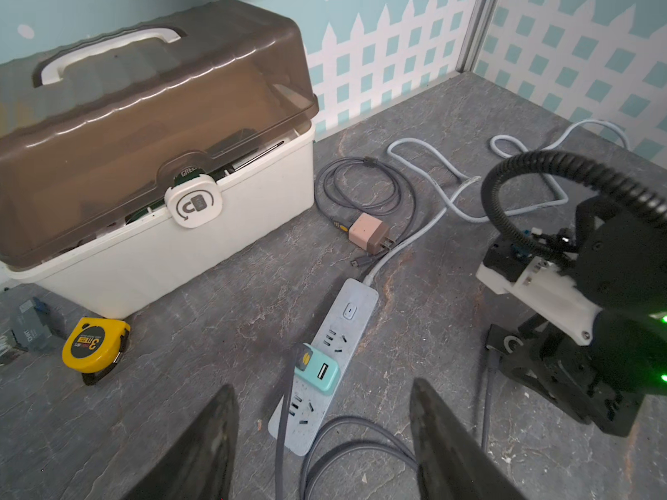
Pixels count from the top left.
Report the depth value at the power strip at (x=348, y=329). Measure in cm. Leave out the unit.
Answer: 31.5
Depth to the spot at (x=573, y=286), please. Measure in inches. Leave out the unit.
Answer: 8.9
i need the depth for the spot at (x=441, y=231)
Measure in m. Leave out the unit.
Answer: 0.420
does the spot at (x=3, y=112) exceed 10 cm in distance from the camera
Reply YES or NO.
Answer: YES
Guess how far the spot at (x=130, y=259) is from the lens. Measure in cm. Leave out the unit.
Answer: 28.0
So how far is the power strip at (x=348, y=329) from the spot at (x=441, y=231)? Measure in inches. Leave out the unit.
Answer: 8.1
